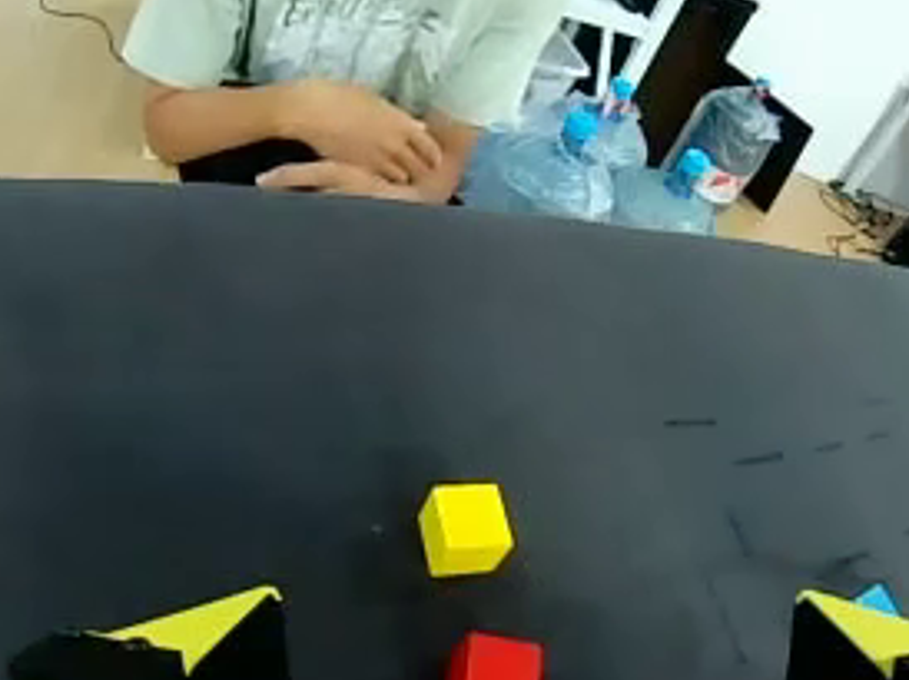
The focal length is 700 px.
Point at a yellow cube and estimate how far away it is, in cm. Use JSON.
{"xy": [462, 522], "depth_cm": 28.5}
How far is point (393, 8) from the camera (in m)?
0.673
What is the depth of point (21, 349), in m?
0.272
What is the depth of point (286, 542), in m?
0.276
